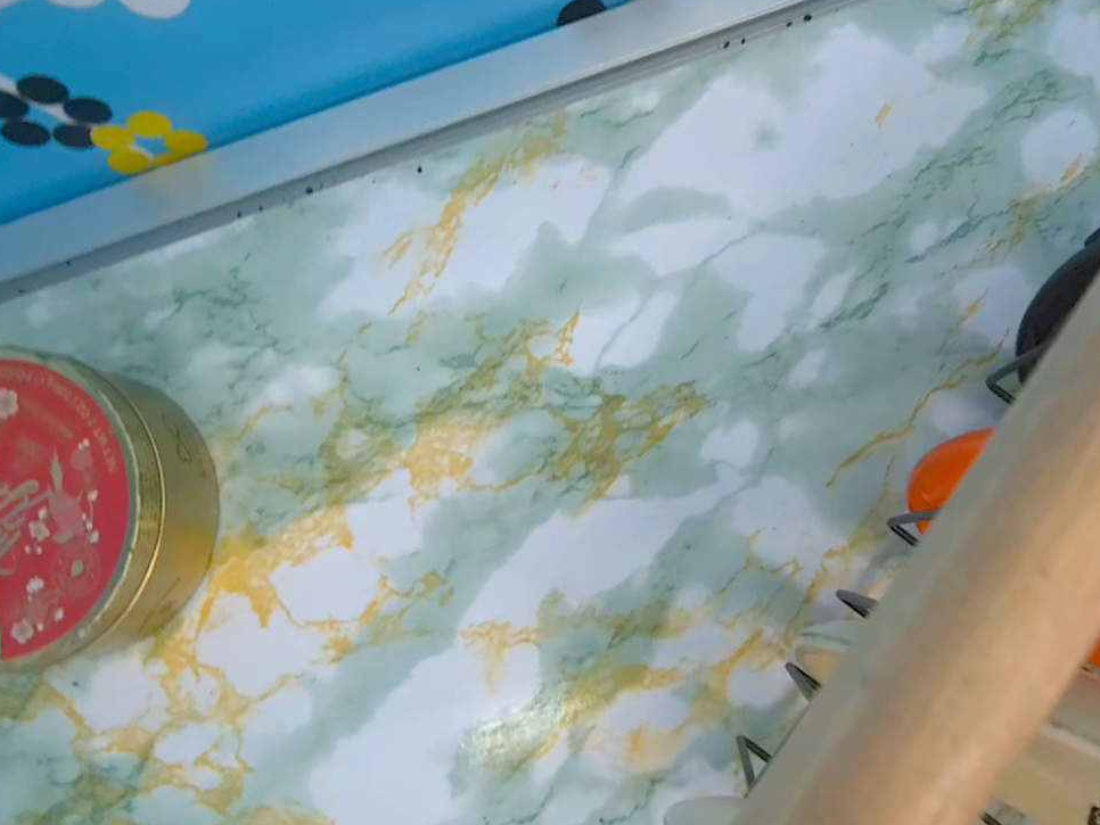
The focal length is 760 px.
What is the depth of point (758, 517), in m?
0.269
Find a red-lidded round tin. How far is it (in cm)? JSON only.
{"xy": [38, 479], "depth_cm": 24.4}
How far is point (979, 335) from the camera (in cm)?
26.9
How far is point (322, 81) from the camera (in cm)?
29.7
